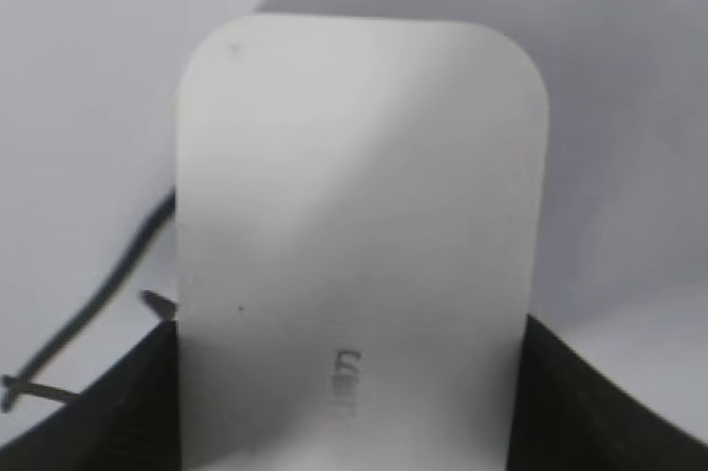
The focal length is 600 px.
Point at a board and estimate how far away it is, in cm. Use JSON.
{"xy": [363, 154], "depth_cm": 9.8}
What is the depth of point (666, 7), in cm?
12.2
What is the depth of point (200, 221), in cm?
10.0
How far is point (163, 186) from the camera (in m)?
0.14
